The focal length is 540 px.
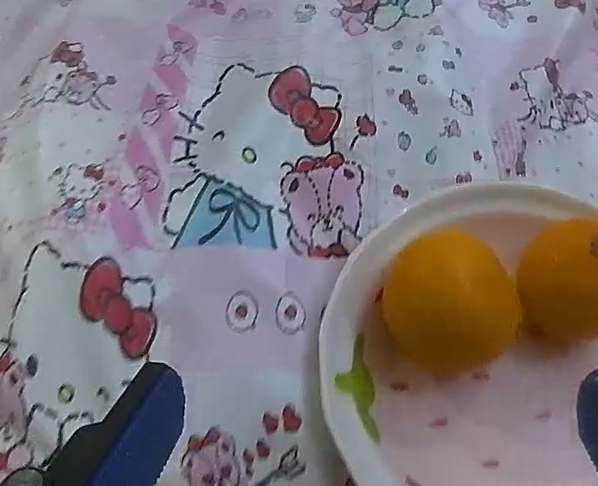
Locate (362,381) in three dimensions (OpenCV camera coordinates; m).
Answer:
(0.027, 0.061, 0.229)

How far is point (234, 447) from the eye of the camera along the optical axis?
21.4 cm

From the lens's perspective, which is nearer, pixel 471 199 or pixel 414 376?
pixel 414 376

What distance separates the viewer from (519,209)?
10.48 inches

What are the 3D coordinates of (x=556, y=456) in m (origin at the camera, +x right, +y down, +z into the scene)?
(0.118, 0.102, 0.217)

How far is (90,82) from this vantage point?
0.30 m

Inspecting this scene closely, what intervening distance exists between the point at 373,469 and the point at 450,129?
0.19 metres

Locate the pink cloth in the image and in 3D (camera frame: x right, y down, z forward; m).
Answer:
(375, 32), at (0.050, -0.144, 0.344)

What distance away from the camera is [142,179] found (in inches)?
10.72

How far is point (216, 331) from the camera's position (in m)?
0.24

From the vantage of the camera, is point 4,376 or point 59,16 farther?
point 59,16

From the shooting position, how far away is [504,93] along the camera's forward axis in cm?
30.9

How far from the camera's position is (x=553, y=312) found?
0.743ft

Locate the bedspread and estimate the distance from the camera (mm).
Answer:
[418, 16], 344 mm

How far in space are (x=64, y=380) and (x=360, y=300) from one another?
0.14 m

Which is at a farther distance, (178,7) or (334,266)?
(178,7)

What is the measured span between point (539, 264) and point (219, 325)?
0.15 metres

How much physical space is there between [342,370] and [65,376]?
12.4 centimetres

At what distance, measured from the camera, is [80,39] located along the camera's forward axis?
314 millimetres
